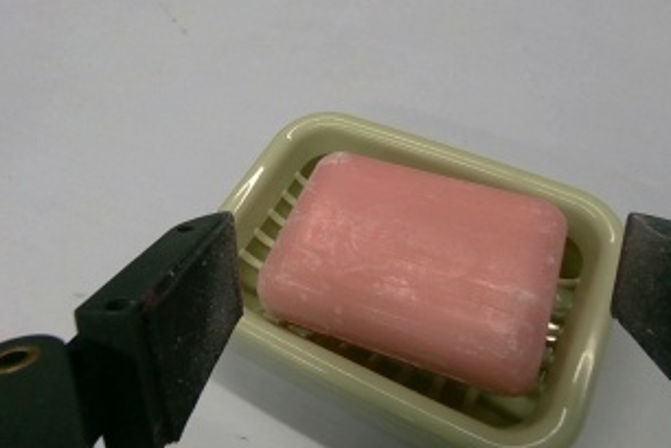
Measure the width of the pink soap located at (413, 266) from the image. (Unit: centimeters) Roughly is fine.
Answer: 5 centimeters
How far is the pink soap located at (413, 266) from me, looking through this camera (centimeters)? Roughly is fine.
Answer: 12 centimeters
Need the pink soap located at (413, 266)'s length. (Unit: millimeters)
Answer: 75 millimeters
